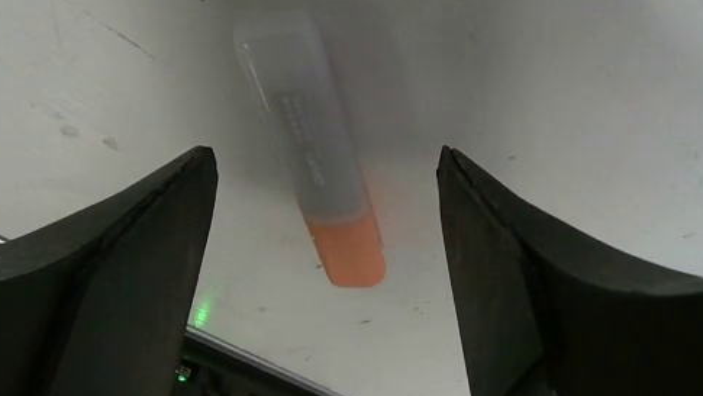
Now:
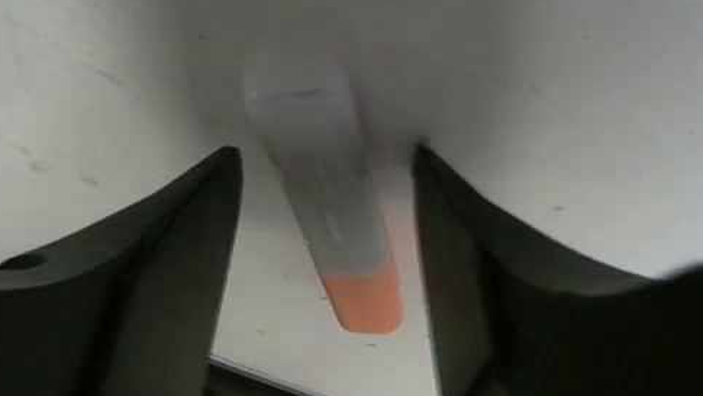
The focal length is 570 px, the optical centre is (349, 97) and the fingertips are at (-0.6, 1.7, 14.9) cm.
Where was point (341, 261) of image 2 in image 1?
[323, 206]
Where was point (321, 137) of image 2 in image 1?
[297, 73]
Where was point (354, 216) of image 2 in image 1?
[332, 158]
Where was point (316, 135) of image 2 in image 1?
[293, 72]
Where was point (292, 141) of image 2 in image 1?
[271, 79]
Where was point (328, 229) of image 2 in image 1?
[309, 173]
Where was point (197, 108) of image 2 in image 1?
[200, 67]
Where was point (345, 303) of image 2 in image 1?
[331, 254]
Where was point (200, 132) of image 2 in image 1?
[203, 91]
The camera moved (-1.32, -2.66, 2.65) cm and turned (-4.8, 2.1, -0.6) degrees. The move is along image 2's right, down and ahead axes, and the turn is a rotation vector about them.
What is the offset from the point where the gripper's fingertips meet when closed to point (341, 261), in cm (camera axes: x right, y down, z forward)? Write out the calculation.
In image 1: (323, 206)
Lens distortion: small
Without the rotation = (323, 206) rotated by (4.8, -2.1, 0.6) degrees = (302, 157)
Parallax in y = 157 − 261 = -104 px
Pixels from centre = 157 − 97 = 60 px
Depth = (focal length × move down − pixels from centre × move ahead) / parallax = (570 × (-2.66) − 60 × 2.65) / (-104) = (-1516.2 − 159) / (-104) = -1675.2 / (-104) = 16.1 cm
Right of the camera = (x − centre x) × depth / focal length = (341 − 349) × 16.1 / 570 = -0.2 cm
Down from the camera = (y − centre y) × depth / focal length = (261 − 97) × 16.1 / 570 = 4.6 cm
Offset = (right, down, depth) − fingertips = (-0.2, 4.6, 16.1) − (-0.6, 1.7, 14.9) = (0.4, 2.9, 1.2) cm
Between the fingers? no
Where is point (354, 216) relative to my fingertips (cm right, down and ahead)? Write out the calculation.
In image 1: (332, 158)
Lens distortion: small
Without the rotation = (332, 158) rotated by (4.8, -2.1, 0.6) degrees = (311, 110)
Parallax in y = 110 − 216 = -106 px
Pixels from centre = 110 − 97 = 13 px
Depth = (focal length × move down − pixels from centre × move ahead) / parallax = (570 × (-2.66) − 13 × 2.65) / (-106) = (-1516.2 − 34.45) / (-106) = -1550.65 / (-106) = 14.6 cm
Right of the camera = (x − centre x) × depth / focal length = (354 − 349) × 14.6 / 570 = 0.1 cm
Down from the camera = (y − centre y) × depth / focal length = (216 − 97) × 14.6 / 570 = 3.0 cm
Offset = (right, down, depth) − fingertips = (0.1, 3.0, 14.6) − (-0.6, 1.7, 14.9) = (0.7, 1.3, -0.3) cm
Between the fingers? yes
